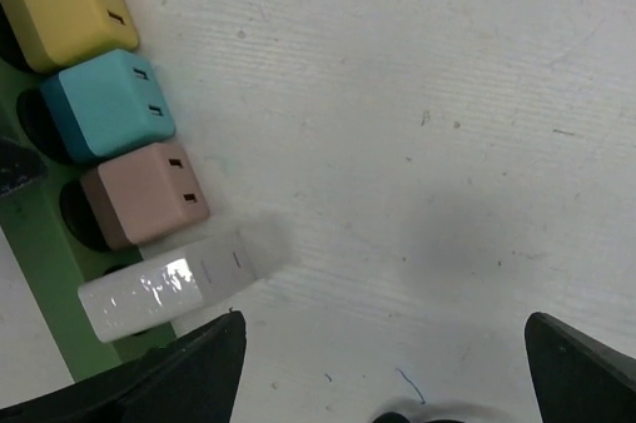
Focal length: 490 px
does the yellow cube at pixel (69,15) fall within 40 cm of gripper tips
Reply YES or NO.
YES
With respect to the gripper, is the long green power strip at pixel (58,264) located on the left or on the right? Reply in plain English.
Left, judging by the image.
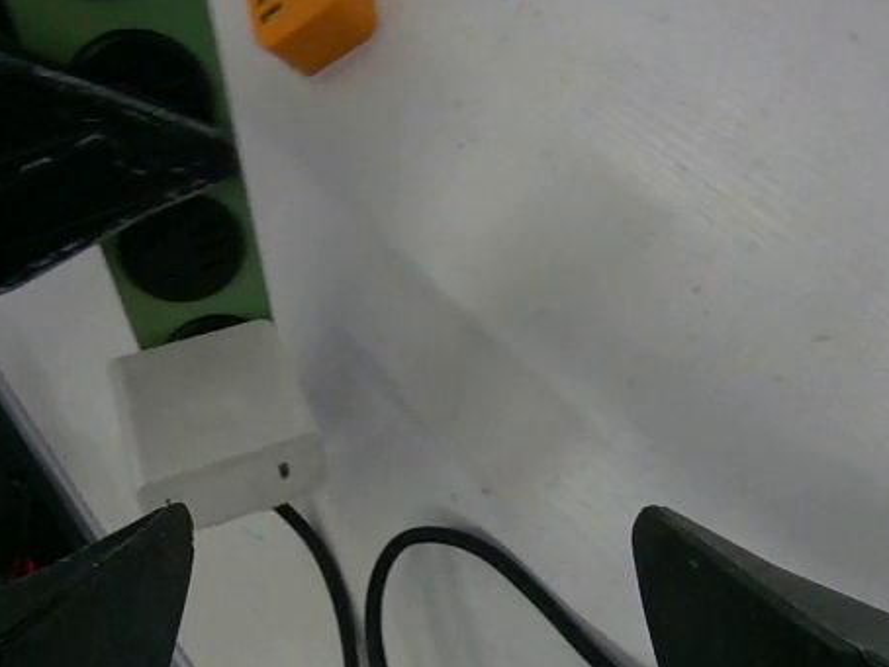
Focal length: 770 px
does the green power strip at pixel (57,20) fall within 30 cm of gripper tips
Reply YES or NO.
YES
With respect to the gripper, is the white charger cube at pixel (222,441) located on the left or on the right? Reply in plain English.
Left, judging by the image.
